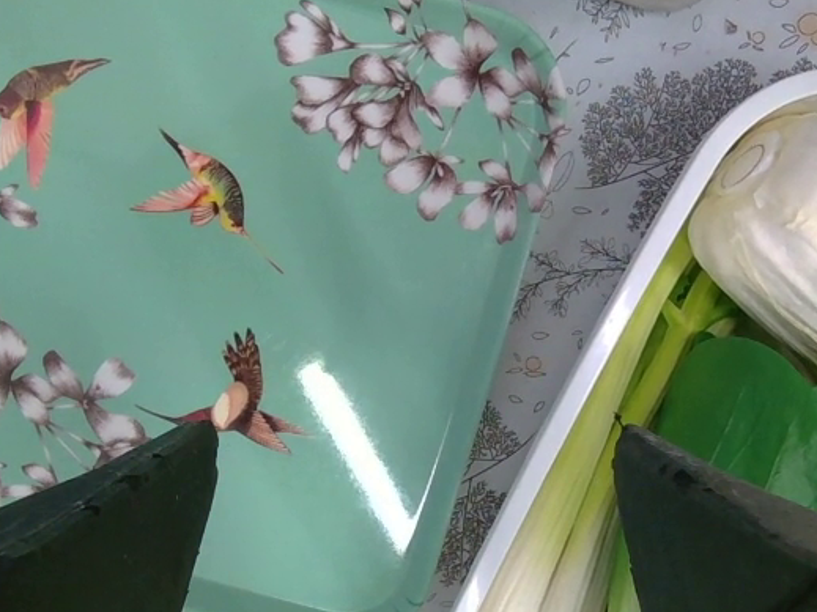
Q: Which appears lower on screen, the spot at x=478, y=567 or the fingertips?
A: The spot at x=478, y=567 is lower in the photo.
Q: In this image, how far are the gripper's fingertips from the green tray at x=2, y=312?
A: 26.4 cm away.
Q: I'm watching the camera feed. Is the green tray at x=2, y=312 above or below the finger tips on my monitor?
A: In the shot, the green tray at x=2, y=312 is above the finger tips.
